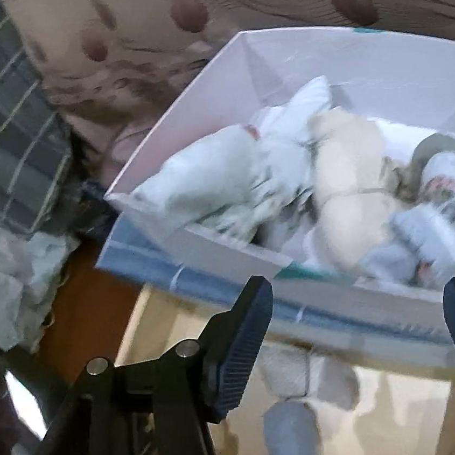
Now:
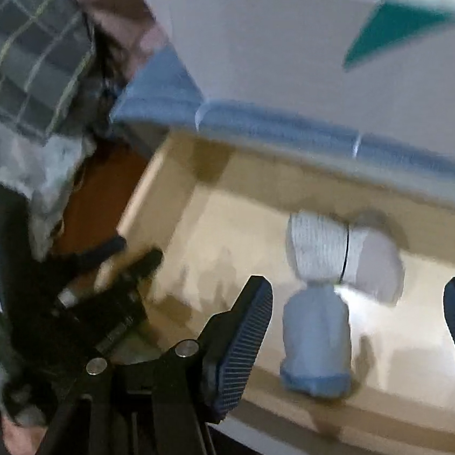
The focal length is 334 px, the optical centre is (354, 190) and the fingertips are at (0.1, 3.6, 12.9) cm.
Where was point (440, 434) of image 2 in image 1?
out of view
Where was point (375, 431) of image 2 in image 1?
out of view
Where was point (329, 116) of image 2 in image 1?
[275, 294]
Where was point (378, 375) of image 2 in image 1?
out of view
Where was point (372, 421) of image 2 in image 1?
out of view
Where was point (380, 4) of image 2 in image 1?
[289, 268]
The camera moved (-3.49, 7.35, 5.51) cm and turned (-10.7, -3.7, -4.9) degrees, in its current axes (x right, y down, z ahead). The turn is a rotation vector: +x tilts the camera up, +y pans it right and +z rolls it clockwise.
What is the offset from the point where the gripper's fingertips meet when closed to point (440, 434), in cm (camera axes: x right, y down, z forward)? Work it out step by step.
Match in image 1: out of view, so can't triangulate
Depth by eye: about 22.7 cm
Right of the camera: about 7.5 cm
Down from the camera: about 21.4 cm
Offset = (right, down, depth) - fingertips = (7.5, 21.4, 22.7) - (0.1, 3.6, 12.9) = (7.4, 17.8, 9.8) cm
Would the fingertips close on that exact spot? no
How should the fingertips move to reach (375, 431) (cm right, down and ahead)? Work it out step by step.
Match in image 1: out of view, so can't triangulate
Depth by eye: about 21.2 cm
Right of the camera: about 1.7 cm
Down from the camera: about 18.9 cm
Offset = (right, down, depth) - fingertips = (1.7, 18.9, 21.2) - (0.1, 3.6, 12.9) = (1.6, 15.3, 8.3) cm
Would the fingertips close on that exact spot? no
